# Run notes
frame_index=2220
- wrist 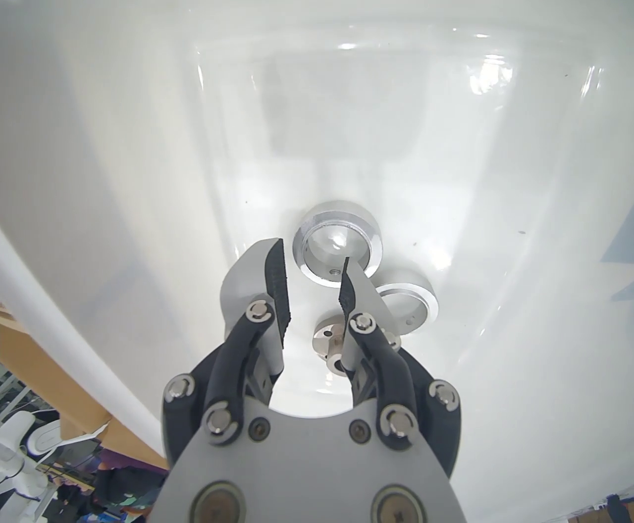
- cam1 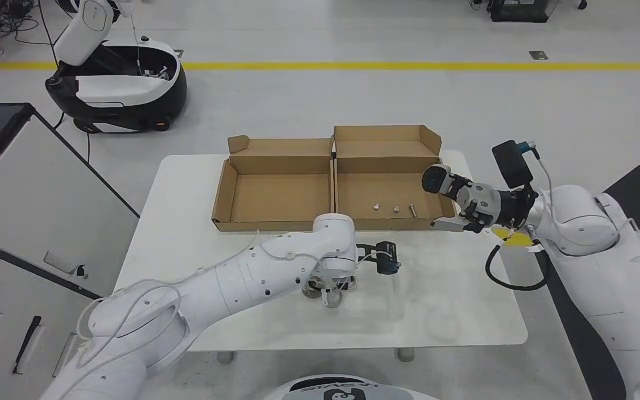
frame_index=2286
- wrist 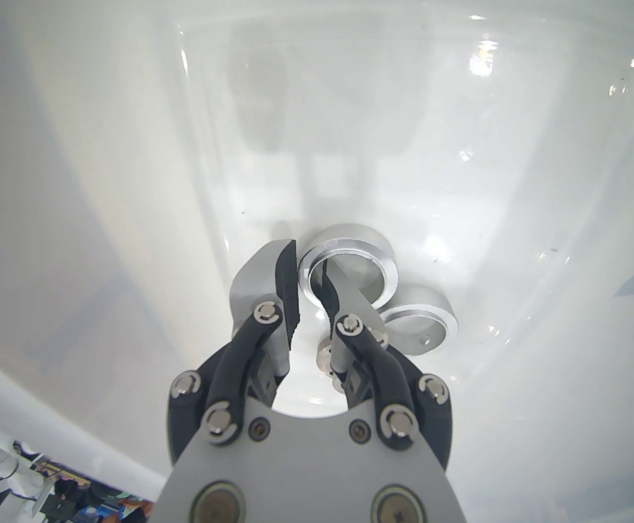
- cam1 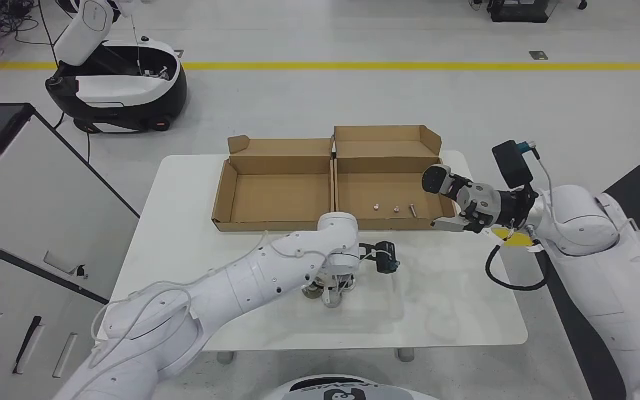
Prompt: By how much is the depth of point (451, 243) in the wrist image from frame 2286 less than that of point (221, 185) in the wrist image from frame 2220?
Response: 2.2 cm.

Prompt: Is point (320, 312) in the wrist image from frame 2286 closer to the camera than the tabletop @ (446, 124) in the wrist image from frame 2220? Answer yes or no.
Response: No.

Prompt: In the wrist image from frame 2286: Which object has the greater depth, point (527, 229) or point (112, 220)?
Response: Point (112, 220).

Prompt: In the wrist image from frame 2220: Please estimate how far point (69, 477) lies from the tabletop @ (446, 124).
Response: 445.8 cm.

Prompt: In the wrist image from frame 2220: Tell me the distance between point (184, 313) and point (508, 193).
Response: 24.3 cm.

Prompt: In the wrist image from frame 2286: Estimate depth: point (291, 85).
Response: 8.4 cm.

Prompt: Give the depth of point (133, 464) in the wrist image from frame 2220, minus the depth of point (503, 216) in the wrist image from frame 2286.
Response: 210.6 cm.

